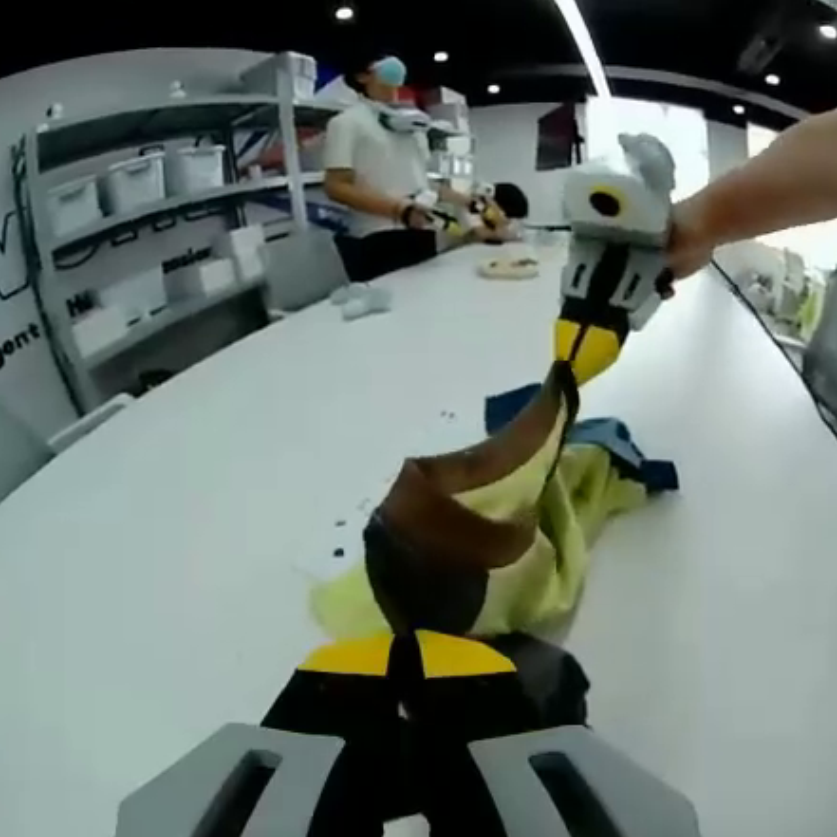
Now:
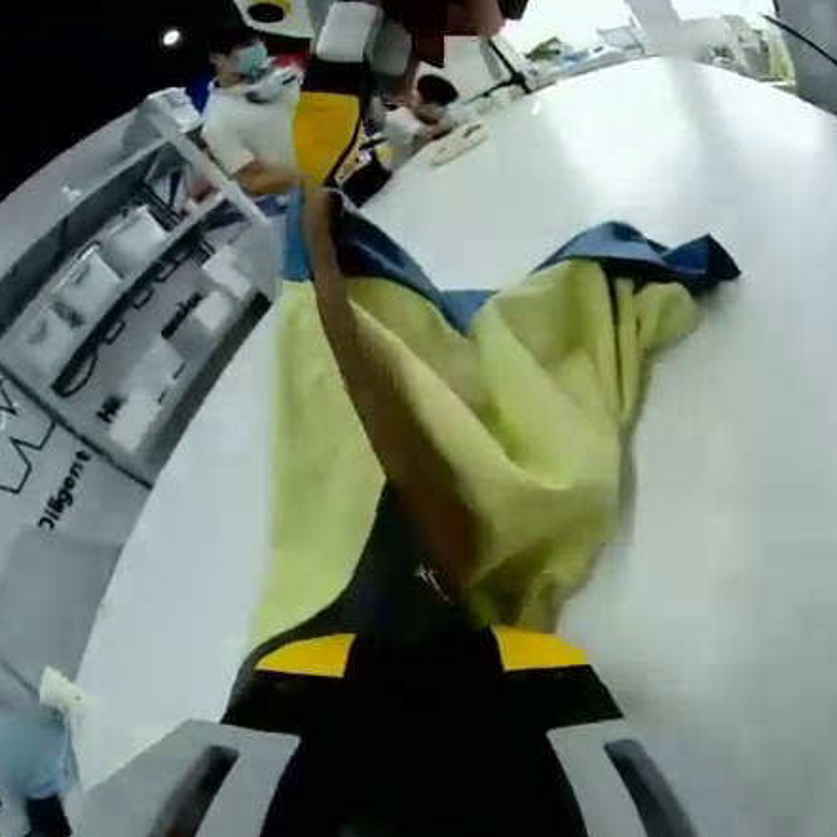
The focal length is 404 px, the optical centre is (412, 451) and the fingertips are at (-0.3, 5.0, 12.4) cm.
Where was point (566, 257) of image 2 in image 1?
[594, 440]
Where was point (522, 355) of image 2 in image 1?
[561, 490]
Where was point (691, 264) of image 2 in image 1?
[654, 472]
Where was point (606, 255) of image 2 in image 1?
[612, 449]
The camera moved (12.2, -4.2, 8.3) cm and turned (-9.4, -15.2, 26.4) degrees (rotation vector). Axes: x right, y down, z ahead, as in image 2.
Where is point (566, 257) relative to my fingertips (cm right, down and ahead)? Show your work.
Match in image 1: (594, 440)
Lens distortion: large, but it mostly cancels out here
With the camera's turn undone = (594, 440) rotated by (9.4, 15.2, -26.4) degrees = (703, 241)
Disparity in x = 703 - 566 = 137 px
Pixels from centre = 703 - 412 = 291 px
Depth = (focal length × move right - pixels from centre × move ahead) / disparity = (404 × 12.2 - 291 × 8.3) / 137 = (4928.8 - 2415.3) / 137 = 2513.5 / 137 = 18.3 cm
Right of the camera ≈ 8.1 cm
Down from the camera ≈ -10.2 cm
From the fingertips = (right, down, depth) - fingertips = (8.1, -10.2, 18.3) - (-0.3, 5.0, 12.4) = (8.4, -15.2, 5.9) cm
Would the fingertips close on that exact spot? no
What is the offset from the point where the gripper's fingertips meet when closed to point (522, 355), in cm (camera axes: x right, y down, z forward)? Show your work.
Match in image 1: (561, 490)
Lens distortion: small
With the camera's turn undone = (561, 490) rotated by (9.4, 15.2, -26.4) degrees = (685, 317)
Disparity in x = 685 - 522 = 163 px
Pixels from centre = 685 - 412 = 273 px
Depth = (focal length × move right - pixels from centre × move ahead) / disparity = (404 × 12.2 - 273 × 8.3) / 163 = (4928.8 - 2265.9) / 163 = 2662.9 / 163 = 16.3 cm
Right of the camera ≈ 4.7 cm
Down from the camera ≈ -4.1 cm
From the fingertips = (right, down, depth) - fingertips = (4.7, -4.1, 16.3) - (-0.3, 5.0, 12.4) = (5.0, -9.1, 3.9) cm
Would the fingertips close on that exact spot? no
